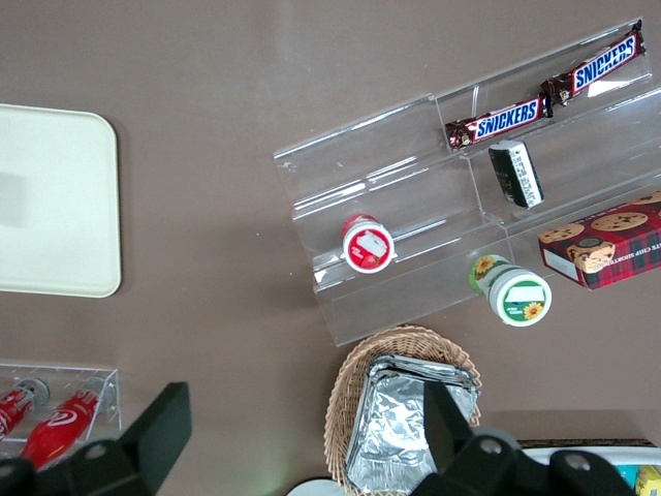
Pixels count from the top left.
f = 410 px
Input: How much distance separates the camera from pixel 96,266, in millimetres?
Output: 582 millimetres
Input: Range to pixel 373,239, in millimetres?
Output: 405 millimetres
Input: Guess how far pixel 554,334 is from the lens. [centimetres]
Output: 62.9 centimetres
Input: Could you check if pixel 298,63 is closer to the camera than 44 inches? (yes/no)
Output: Yes
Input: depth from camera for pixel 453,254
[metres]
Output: 0.544 metres
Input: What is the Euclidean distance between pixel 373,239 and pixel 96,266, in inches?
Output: 16.4 inches
